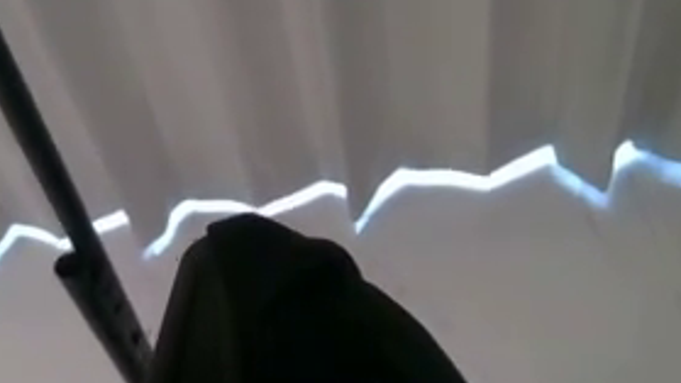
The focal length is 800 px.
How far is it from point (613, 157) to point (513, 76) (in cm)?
24.8

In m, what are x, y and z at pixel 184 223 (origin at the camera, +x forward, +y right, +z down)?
(1.527, -0.303, 0.060)

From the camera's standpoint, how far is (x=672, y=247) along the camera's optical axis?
4.681ft

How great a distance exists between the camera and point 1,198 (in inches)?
58.53

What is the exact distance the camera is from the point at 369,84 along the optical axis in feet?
4.451

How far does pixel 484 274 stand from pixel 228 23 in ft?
1.979

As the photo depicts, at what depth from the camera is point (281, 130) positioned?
1415 mm

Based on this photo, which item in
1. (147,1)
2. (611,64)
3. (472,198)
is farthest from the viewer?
(472,198)

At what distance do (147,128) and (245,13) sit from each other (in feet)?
0.945

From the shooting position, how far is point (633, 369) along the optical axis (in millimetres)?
1289

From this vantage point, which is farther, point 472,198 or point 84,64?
point 472,198

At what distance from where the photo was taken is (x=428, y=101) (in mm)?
1412

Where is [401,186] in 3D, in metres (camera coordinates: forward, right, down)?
(1.542, 0.106, -0.006)

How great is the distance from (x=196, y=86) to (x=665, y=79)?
74.8 cm

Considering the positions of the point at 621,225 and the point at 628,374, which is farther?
the point at 621,225

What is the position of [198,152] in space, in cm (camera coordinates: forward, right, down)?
(144.3, -25.8, -7.2)

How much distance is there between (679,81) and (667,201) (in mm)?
203

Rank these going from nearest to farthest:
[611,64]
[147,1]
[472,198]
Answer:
[147,1] < [611,64] < [472,198]

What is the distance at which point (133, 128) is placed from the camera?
1362mm

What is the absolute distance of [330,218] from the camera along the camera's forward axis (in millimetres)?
1525

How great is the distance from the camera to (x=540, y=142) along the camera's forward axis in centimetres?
151.0

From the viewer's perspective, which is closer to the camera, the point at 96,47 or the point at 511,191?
the point at 96,47

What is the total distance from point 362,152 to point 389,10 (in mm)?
275
